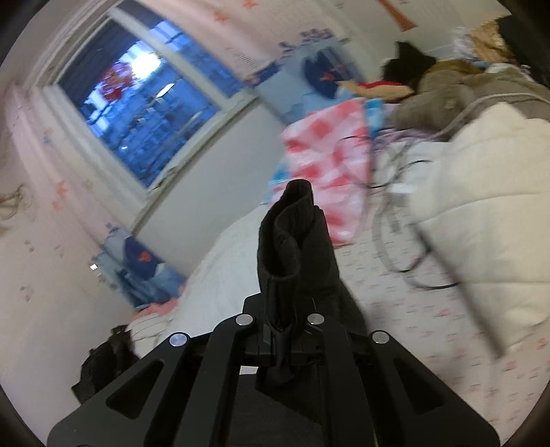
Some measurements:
**Question:** closer one? pixel (382, 224) / pixel (117, 144)
**Answer:** Pixel (382, 224)

**Question:** I'm wondering how far the pink checked cloth near (329, 154) is from pixel (409, 143). (in m)
(Use "None" if it's out of view.)
**Answer:** Approx. 0.228 m

**Question:** If I'm looking through this camera, how far away is pixel (139, 112)? (in m)
**Answer:** Approx. 0.902 m

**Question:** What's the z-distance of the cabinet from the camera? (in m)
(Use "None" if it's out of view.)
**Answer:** None

